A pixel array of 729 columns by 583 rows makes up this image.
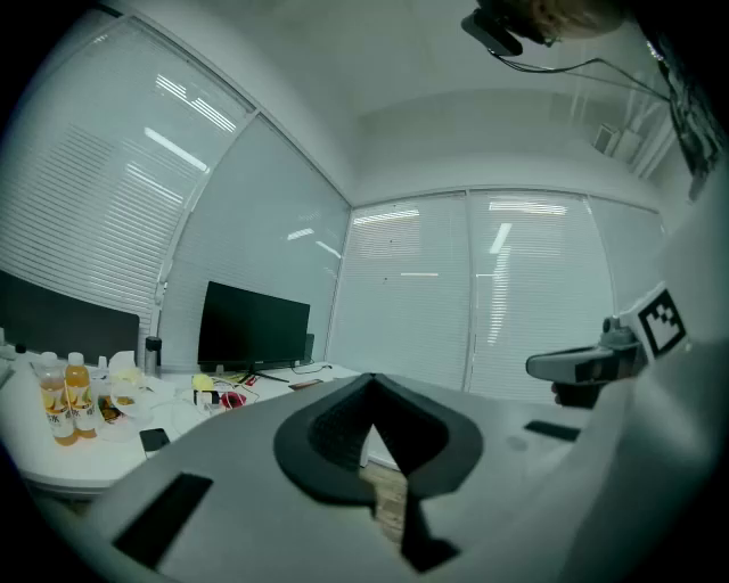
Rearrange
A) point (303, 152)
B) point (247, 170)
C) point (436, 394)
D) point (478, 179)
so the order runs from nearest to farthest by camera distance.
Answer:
point (436, 394) < point (247, 170) < point (303, 152) < point (478, 179)

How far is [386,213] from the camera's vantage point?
1603 mm

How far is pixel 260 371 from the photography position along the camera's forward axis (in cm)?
90.4

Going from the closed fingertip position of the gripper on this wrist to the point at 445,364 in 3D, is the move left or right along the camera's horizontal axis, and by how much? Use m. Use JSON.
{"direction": "right", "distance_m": 0.551}

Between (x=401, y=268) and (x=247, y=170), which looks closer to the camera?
(x=247, y=170)

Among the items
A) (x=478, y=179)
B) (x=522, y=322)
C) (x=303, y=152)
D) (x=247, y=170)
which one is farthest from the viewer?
(x=478, y=179)

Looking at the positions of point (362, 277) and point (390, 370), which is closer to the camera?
point (390, 370)

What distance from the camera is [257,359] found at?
782 mm

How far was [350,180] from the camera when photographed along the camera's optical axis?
5.774ft

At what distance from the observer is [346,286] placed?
1.59 meters

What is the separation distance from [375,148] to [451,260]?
1945 millimetres

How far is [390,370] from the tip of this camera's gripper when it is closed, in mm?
1271

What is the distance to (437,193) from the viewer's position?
1.40 meters

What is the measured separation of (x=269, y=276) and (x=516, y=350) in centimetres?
172.2

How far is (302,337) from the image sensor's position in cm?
104.8

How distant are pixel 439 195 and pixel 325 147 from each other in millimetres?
1186

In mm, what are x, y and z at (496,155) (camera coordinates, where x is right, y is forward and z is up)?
(1333, 1231, 1408)

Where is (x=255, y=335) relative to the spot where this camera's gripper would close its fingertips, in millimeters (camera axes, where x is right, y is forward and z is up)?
(-578, 672, -171)

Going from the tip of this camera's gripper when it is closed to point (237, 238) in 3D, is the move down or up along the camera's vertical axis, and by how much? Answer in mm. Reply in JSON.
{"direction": "up", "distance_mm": 357}

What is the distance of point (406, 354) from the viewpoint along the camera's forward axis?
48.15 inches

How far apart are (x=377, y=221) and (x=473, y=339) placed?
133.8 centimetres

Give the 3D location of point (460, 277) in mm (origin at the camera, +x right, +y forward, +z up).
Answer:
(701, 1181, 109)

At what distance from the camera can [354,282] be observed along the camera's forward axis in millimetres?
1564

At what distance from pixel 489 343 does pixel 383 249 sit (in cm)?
112.7

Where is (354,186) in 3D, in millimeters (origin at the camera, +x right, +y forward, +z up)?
(-138, 1846, 1257)

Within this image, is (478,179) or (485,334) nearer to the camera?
(485,334)

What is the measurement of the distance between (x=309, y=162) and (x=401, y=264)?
3.900 feet
